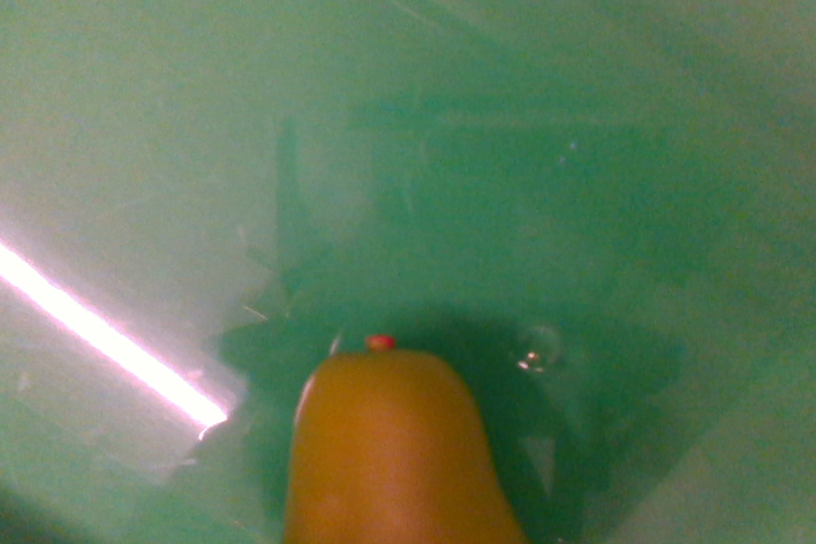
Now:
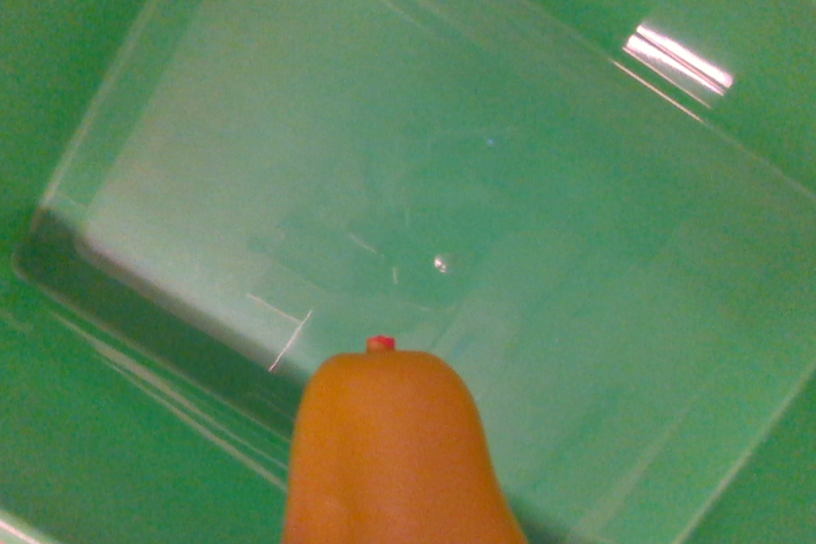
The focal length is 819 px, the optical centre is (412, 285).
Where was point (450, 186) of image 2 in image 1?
[556, 163]
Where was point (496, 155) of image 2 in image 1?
[674, 85]
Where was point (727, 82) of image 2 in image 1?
out of view
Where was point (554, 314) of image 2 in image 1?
[799, 472]
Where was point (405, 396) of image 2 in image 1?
moved
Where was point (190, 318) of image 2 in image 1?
out of view
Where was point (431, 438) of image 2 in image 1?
moved
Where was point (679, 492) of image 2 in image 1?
out of view
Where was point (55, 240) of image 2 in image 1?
out of view
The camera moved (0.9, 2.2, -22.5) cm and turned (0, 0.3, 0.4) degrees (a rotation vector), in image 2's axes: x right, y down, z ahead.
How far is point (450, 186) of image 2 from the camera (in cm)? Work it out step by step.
Same point in image 1: (556, 163)
Lens distortion: small
Without the rotation = (556, 163) rotated by (0, -0.3, -0.4) degrees = (551, 162)
Disparity in x = 551 - 450 = 101 px
Pixels from centre = 551 - 412 = 139 px
Depth = (focal length * move right - pixels from centre * move ahead) / disparity = (819 * 0.9 - 139 * (-22.5)) / 101 = (737.1 - (-3127.5)) / 101 = 3864.6 / 101 = 38.3 cm
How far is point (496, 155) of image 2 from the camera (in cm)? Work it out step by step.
Same point in image 1: (674, 85)
Lens distortion: small
Without the rotation = (674, 85) rotated by (0, -0.3, -0.4) degrees = (668, 84)
Disparity in x = 668 - 496 = 172 px
Pixels from centre = 668 - 412 = 256 px
Depth = (focal length * move right - pixels from centre * move ahead) / disparity = (819 * 0.9 - 256 * (-22.5)) / 172 = (737.1 - (-5760)) / 172 = 6497.1 / 172 = 37.8 cm
